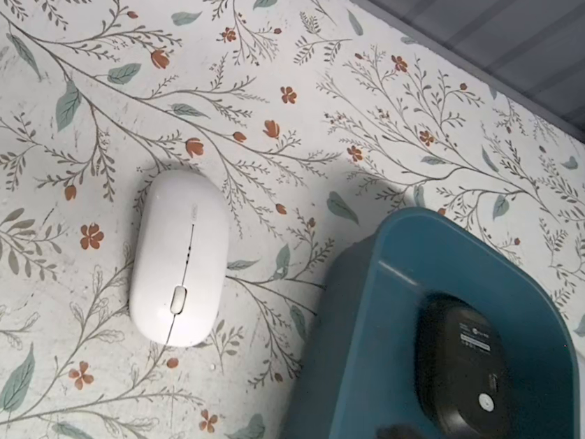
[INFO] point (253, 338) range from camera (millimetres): 330
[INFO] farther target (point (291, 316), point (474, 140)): point (474, 140)
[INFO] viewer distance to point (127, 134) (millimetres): 318
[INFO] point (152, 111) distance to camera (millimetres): 335
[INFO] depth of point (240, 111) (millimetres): 381
